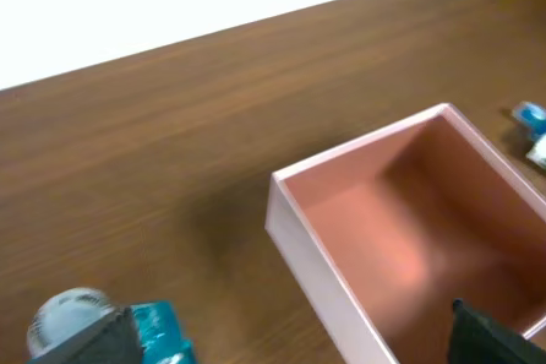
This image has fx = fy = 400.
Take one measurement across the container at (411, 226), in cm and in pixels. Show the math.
Actual span ≈ 21.2 cm
Opposite edges: (318, 317), (514, 172)
Apparent span = sqrt((514 - 318)^2 + (317 - 172)^2) = 244 px
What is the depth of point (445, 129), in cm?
38.5
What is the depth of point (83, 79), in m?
0.475
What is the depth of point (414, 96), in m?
0.523
